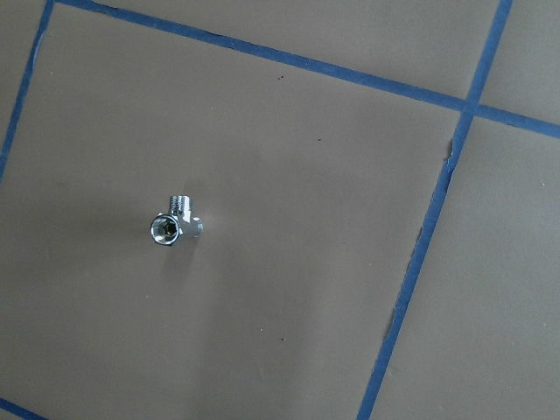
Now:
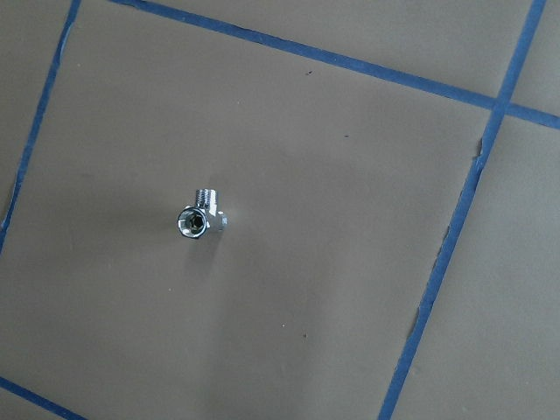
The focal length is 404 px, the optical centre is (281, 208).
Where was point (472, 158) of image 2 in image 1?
[443, 160]
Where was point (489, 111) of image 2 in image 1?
[459, 112]
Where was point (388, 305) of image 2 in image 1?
[363, 307]
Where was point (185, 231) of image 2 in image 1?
[157, 238]
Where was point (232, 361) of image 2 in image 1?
[211, 367]
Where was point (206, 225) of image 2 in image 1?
[179, 232]
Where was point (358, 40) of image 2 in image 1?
[328, 44]
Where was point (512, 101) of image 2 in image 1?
[481, 102]
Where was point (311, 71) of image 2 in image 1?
[282, 75]
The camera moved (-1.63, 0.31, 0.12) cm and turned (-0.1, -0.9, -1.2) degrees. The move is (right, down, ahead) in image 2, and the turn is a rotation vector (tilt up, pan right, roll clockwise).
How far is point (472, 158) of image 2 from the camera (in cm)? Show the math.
Match in image 1: (443, 160)
Lens distortion: small
Corrected for the turn = (443, 160) rotated by (0.1, 0.9, 1.2) degrees = (451, 162)
Shift in x = 451 - 472 = -21 px
Pixels from centre = 451 - 281 = 170 px
Depth = (focal length · move right - pixels from centre · move ahead) / shift = (404 · (-1.63) - 170 · 0.12) / (-21) = (-658.52 - 20.4) / (-21) = -678.92 / (-21) = 32.3 cm
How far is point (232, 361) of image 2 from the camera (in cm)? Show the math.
Match in image 1: (211, 367)
Lens distortion: small
Corrected for the turn = (211, 367) rotated by (0.1, 0.9, 1.2) degrees = (214, 364)
Shift in x = 214 - 232 = -18 px
Pixels from centre = 214 - 281 = -67 px
Depth = (focal length · move right - pixels from centre · move ahead) / shift = (404 · (-1.63) - (-67) · 0.12) / (-18) = (-658.52 - (-8.04)) / (-18) = -650.48 / (-18) = 36.1 cm
